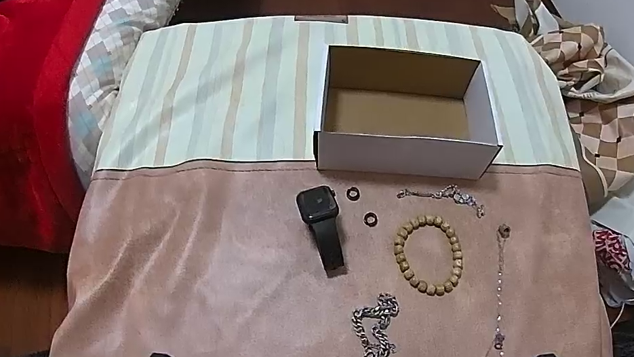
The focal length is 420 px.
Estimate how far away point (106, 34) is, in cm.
45.6
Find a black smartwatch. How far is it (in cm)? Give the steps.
Position in the image: (319, 207)
Edges: (312, 188), (336, 269)
Size in the image = √((336 - 312)² + (269 - 188)²) = 84 px
Physical size ≈ 7.7 cm
Distance from the camera = focal length × physical size / size in the image = 420 × 7.7 / 84 = 38.5 cm
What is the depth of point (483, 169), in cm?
41.7
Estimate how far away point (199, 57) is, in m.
0.48
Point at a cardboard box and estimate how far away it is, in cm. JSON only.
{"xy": [401, 112], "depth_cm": 46.4}
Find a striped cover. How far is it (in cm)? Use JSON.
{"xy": [209, 91], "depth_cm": 45.8}
